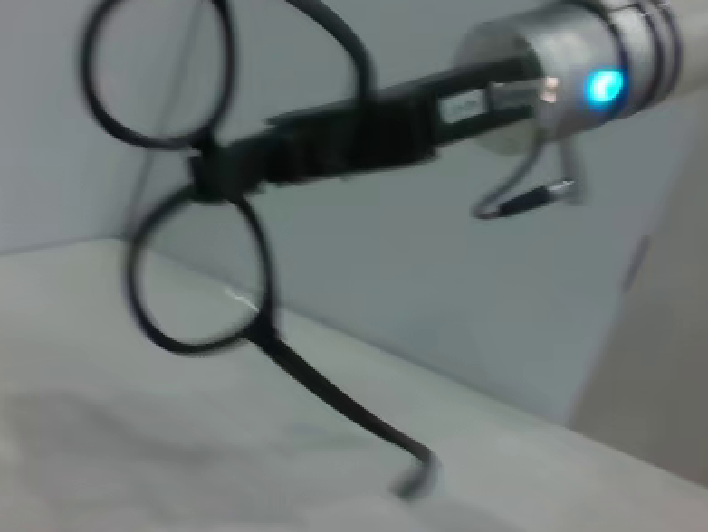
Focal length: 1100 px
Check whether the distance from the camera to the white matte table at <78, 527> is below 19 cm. No
